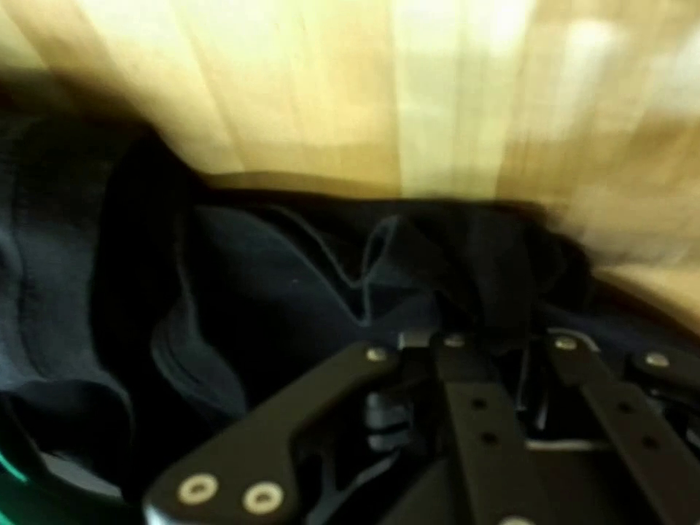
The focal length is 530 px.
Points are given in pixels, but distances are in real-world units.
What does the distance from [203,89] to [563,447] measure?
126mm

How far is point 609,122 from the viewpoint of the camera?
119 mm

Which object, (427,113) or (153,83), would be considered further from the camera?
(153,83)

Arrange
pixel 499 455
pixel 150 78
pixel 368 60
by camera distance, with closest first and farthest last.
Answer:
pixel 499 455 < pixel 368 60 < pixel 150 78

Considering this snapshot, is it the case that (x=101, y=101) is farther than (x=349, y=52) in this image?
Yes

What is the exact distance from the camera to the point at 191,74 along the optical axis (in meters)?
0.146

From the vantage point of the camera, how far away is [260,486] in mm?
84

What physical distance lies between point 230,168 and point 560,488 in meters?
0.134

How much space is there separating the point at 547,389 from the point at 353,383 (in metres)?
0.043

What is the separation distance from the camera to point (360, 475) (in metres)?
0.114

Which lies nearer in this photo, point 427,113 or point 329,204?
point 427,113

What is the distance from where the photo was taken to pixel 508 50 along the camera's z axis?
112 mm

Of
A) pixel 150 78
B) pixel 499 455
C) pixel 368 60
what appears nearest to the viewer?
pixel 499 455

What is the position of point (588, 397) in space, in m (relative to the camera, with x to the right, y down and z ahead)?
(0.044, 0.025, 0.096)

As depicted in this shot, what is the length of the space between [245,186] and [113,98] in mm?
46

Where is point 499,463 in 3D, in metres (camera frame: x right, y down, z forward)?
(0.022, 0.030, 0.078)

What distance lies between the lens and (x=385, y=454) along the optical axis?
0.394 feet

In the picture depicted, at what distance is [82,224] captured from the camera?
155 mm

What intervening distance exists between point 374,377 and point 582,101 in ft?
0.250

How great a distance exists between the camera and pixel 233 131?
0.160 m

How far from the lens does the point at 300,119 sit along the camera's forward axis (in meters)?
0.148

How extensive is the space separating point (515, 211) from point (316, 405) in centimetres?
8.5

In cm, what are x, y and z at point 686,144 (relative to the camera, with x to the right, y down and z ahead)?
(7.7, -2.7, 11.8)
